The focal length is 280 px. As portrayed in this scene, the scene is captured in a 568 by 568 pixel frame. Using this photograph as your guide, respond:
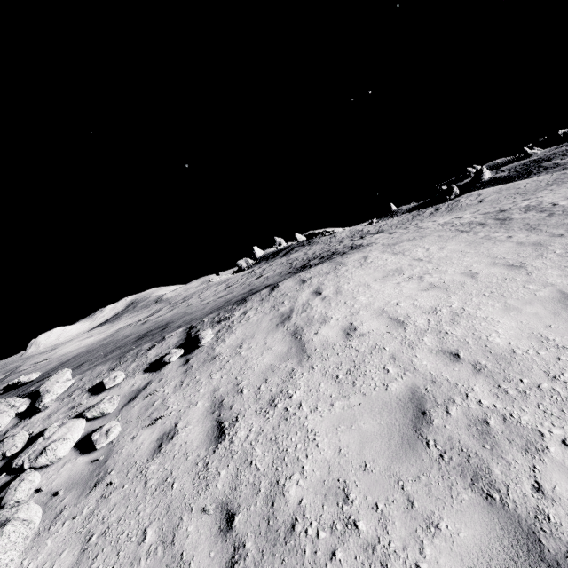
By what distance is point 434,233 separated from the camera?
1402 centimetres

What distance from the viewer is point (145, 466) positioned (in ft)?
14.9

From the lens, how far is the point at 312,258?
2173 centimetres

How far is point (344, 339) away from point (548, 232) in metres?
9.00

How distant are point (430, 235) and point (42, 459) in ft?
49.9

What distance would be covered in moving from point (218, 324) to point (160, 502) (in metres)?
5.06

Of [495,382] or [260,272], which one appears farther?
[260,272]

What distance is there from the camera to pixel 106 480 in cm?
454

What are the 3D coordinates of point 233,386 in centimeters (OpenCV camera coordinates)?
(-100, 205, 569)

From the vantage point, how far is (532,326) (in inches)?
197

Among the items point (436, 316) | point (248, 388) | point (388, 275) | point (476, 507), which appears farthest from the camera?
point (388, 275)

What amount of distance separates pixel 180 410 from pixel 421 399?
4319 millimetres

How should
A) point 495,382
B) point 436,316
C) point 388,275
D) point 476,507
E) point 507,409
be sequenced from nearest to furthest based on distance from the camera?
point 476,507 → point 507,409 → point 495,382 → point 436,316 → point 388,275

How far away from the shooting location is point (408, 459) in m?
3.45

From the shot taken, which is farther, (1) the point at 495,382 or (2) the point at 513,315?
(2) the point at 513,315

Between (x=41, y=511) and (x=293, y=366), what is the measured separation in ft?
14.9

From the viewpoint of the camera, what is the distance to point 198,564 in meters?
3.11

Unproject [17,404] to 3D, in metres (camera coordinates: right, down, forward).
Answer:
(-6.66, 3.00, 7.09)

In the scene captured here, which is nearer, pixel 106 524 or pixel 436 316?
pixel 106 524

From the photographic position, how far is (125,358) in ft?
27.5

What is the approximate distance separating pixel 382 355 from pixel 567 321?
3.15 m

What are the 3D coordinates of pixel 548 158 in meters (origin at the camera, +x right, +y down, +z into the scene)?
(45.07, -21.36, 48.31)

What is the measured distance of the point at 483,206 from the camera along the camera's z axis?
23.2m
